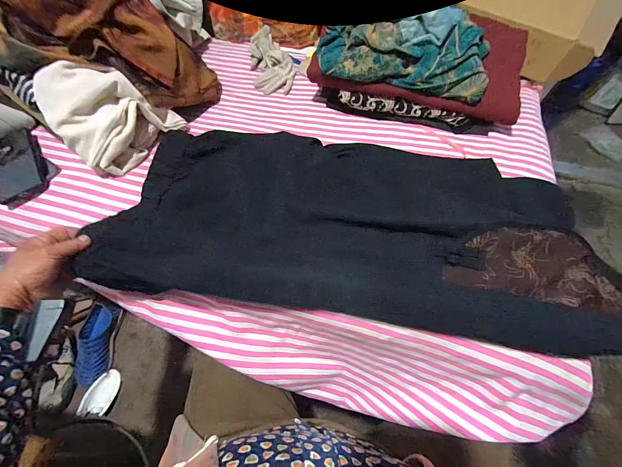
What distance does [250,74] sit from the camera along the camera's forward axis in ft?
2.123

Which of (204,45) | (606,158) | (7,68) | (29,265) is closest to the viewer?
(29,265)

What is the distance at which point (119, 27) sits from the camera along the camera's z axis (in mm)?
452

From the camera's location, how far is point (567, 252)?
374 mm

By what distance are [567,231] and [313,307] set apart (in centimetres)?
38.5

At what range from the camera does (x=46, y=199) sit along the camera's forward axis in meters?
0.480

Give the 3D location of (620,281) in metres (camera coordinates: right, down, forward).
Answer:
(0.458, 0.071, 0.392)

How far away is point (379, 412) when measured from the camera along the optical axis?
0.443 meters

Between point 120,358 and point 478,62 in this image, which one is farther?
point 120,358

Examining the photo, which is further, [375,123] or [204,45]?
[204,45]

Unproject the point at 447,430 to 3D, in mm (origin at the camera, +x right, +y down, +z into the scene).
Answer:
(204, 293, 395)

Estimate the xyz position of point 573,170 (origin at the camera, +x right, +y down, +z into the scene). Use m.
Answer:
(1.425, -0.341, 1.438)

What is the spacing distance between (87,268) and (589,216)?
5.690ft

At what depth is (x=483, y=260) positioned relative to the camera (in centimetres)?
38.0

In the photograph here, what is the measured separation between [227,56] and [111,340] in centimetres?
94.3

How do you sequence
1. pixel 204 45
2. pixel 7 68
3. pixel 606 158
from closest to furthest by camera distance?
pixel 7 68, pixel 204 45, pixel 606 158

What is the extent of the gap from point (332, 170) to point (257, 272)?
21.3 cm

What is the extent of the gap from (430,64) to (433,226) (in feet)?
0.987

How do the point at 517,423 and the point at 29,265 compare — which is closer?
the point at 29,265

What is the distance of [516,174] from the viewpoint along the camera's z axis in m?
0.452

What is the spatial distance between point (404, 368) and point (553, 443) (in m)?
0.766

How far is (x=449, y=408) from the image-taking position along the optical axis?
395 millimetres

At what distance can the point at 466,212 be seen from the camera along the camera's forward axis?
1.322 feet
